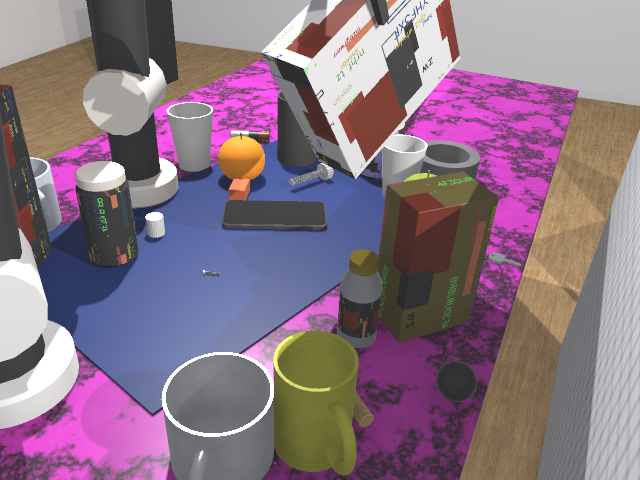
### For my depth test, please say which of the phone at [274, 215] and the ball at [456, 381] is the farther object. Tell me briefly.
The phone is further.

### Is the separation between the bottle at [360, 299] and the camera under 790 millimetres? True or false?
true

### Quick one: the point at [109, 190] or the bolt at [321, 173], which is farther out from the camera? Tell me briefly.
The bolt at [321, 173] is the more distant one.

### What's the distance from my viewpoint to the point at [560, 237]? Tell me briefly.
About 2394 millimetres from the camera.

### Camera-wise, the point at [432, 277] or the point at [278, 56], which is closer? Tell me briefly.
Looks like the point at [278, 56].

